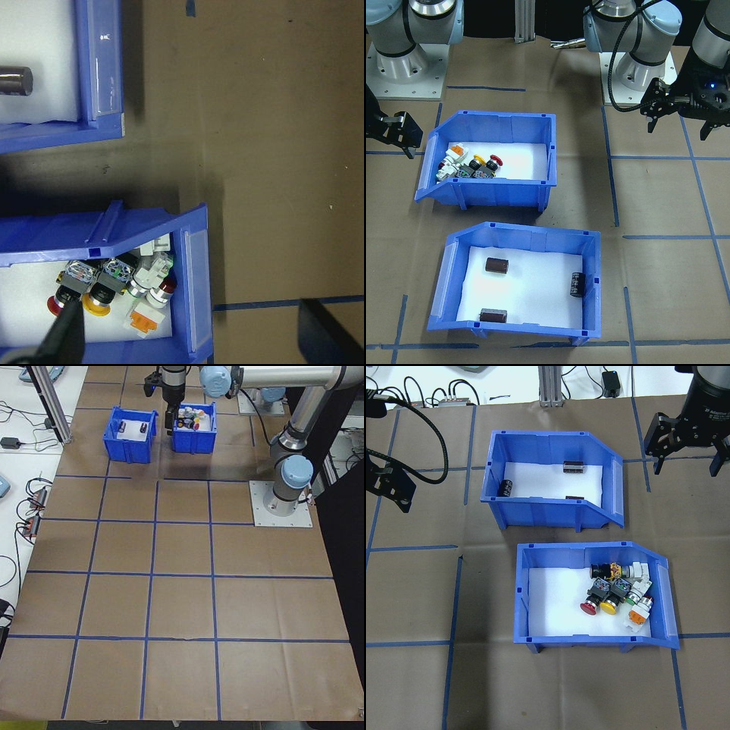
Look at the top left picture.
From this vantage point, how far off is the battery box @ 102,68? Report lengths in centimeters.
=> 33.9 centimeters.
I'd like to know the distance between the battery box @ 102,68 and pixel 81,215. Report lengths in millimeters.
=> 181 millimeters.
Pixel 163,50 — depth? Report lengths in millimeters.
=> 398 millimeters.
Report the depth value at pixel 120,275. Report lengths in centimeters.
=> 40.6 centimeters.
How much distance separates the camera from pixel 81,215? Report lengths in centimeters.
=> 42.7 centimeters.
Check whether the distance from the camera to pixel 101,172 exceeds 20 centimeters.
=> Yes.
